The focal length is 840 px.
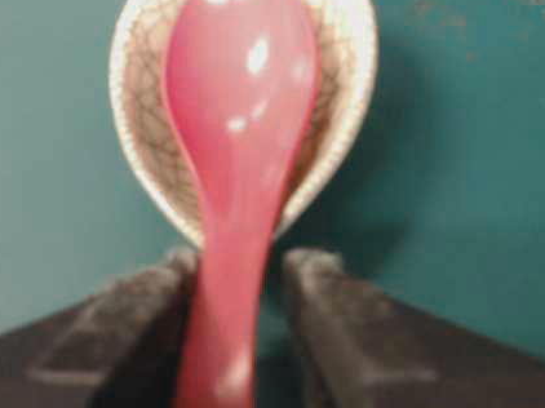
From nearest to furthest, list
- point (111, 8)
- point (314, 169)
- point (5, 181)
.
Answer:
point (314, 169), point (5, 181), point (111, 8)

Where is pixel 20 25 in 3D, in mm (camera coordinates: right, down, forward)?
(-75, -53, 250)

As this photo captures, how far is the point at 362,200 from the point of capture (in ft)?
0.685

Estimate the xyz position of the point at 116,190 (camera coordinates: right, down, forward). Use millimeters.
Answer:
(-40, -4, 217)

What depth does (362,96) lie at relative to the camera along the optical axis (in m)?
0.193

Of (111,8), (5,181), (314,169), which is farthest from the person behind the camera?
(111,8)

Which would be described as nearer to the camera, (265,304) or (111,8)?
(265,304)

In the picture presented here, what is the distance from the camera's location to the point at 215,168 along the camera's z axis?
18.4cm

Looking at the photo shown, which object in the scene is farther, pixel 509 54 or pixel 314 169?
pixel 509 54

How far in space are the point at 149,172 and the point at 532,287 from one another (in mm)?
91

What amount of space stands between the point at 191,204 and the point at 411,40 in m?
0.085

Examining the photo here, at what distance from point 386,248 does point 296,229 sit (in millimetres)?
22

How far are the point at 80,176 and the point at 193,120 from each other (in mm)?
44

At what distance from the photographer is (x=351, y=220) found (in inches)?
8.12

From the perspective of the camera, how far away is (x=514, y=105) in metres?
0.220

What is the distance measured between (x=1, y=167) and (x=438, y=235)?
116 mm

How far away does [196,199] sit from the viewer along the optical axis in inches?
7.45

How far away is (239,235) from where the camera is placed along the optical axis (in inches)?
6.78

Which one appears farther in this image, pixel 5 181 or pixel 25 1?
pixel 25 1

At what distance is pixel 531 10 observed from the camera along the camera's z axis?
23.5cm

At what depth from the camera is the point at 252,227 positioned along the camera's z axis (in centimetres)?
17.3

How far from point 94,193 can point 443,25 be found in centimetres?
10.6

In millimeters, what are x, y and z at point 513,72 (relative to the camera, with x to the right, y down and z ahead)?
(64, -35, 225)
